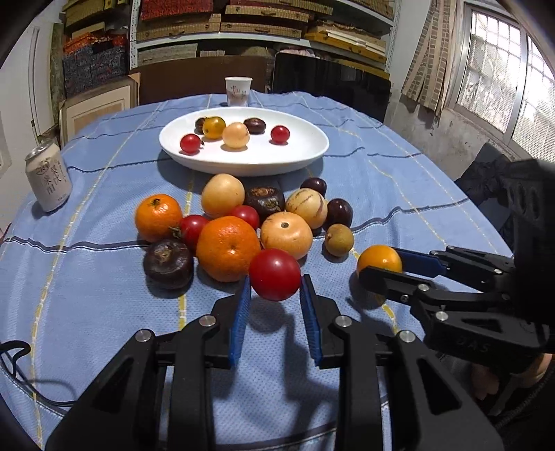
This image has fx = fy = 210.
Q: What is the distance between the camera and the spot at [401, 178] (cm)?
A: 32.5
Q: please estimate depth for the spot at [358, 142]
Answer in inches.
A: 14.7
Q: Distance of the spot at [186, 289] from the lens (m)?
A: 0.148
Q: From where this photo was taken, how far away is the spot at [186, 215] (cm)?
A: 20.4
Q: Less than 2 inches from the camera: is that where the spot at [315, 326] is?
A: No
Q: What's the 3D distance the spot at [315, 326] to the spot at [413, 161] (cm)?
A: 47.2
